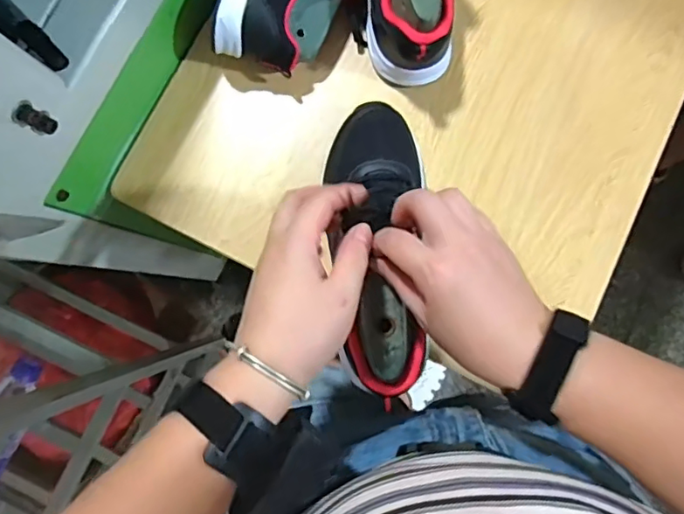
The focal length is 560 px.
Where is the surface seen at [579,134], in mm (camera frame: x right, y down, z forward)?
(238, -123, 552)

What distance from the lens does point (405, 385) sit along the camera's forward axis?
451mm

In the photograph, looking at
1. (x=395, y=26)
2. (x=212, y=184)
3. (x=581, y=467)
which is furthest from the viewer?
(x=212, y=184)

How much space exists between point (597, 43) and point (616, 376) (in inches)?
14.71

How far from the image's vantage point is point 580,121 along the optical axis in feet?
1.82

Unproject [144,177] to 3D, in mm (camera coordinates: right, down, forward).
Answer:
(-193, -79, 548)

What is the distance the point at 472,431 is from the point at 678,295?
3.750 ft

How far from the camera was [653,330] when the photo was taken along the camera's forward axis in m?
1.33

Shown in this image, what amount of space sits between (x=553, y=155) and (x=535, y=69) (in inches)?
3.53

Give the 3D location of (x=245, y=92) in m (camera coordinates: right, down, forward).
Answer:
(-0.097, -0.168, 0.560)

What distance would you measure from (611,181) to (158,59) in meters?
0.46

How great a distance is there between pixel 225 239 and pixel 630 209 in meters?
0.39

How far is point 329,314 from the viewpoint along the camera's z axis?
352 mm

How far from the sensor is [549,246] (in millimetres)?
541

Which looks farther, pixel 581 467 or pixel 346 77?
pixel 346 77

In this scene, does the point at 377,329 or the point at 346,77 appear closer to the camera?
the point at 377,329

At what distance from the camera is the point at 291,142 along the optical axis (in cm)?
55.5

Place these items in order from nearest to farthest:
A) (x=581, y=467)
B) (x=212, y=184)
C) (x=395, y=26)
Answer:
(x=581, y=467), (x=395, y=26), (x=212, y=184)

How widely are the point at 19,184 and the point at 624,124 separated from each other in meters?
0.55

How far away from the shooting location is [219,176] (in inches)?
21.67

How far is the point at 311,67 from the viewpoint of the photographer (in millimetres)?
563

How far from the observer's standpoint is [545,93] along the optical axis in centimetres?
55.3

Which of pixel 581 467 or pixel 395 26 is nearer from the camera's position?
pixel 581 467
